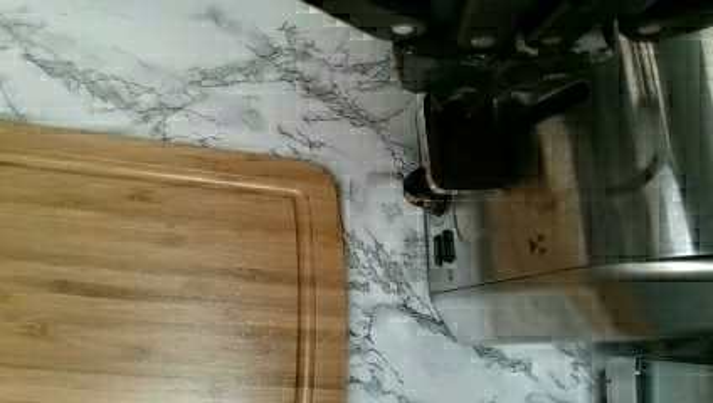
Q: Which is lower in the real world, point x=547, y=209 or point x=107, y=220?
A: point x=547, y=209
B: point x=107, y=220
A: B
